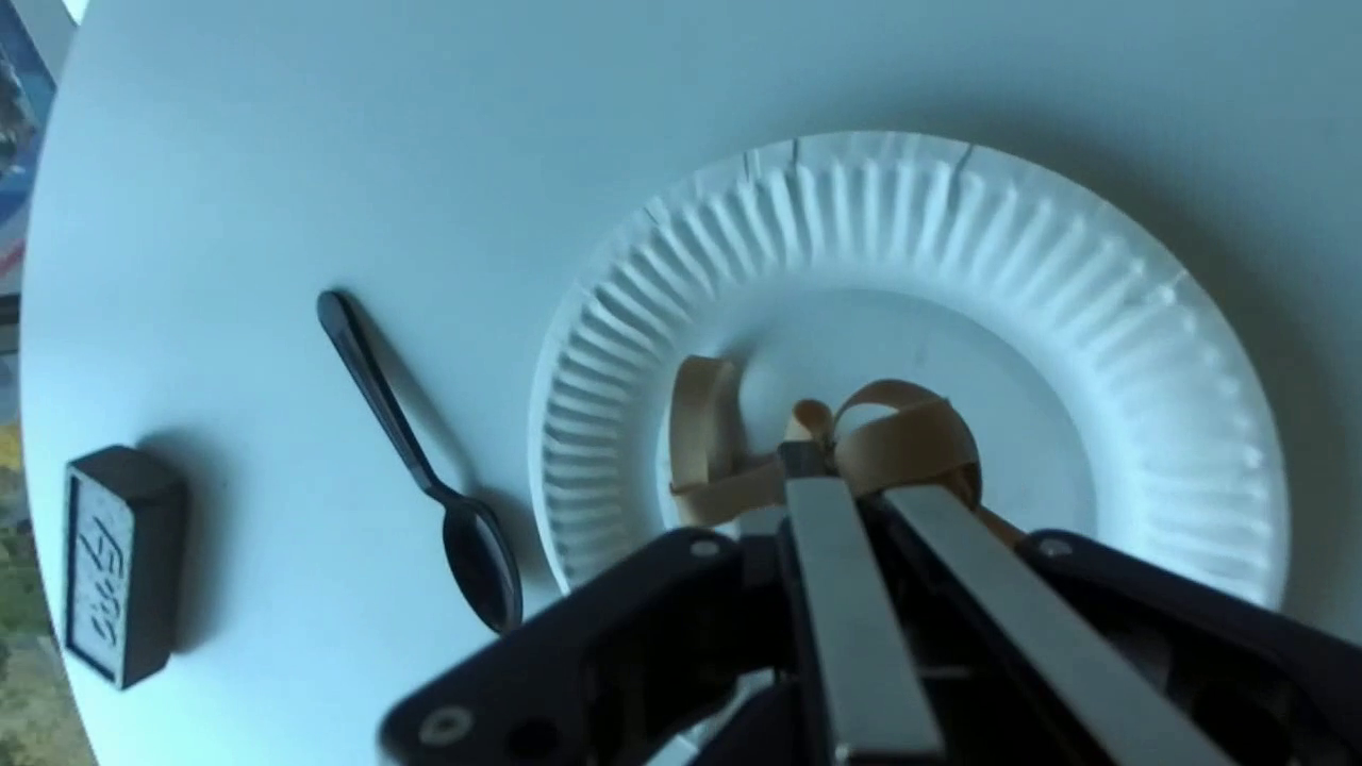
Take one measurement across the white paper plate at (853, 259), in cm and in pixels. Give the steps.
Actual size ≈ 20.6 cm
Opposite edges: (540, 357), (1254, 374)
Size in pixels = √((1254 − 540)² + (374 − 357)²) = 714 px
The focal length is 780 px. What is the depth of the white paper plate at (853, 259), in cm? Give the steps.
Depth = focal length × actual size / size in pixels = 780 × 20.6 / 714 = 22.5 cm
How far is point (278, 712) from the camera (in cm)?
41.9
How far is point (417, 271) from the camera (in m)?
0.305
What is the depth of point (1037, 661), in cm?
8.8
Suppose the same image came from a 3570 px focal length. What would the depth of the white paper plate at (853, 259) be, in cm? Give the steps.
Depth = focal length × actual size / size in pixels = 3570 × 20.6 / 714 = 103.0 cm
